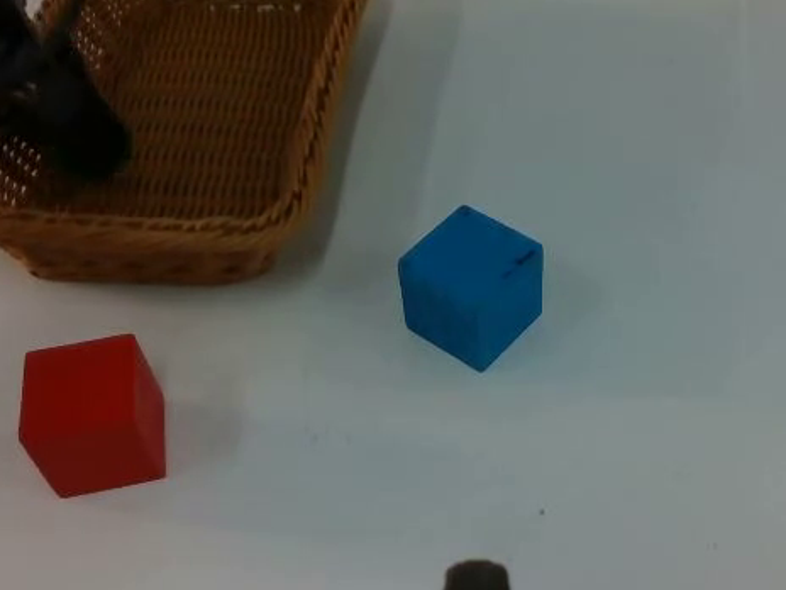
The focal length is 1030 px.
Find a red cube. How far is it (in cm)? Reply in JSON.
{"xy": [94, 397], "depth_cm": 43.6}
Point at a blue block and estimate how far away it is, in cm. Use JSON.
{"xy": [473, 275], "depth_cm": 47.0}
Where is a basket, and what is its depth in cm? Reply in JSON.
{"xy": [214, 33], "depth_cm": 67.6}
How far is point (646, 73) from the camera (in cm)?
63.9
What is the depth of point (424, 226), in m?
0.565
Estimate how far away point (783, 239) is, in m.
0.541
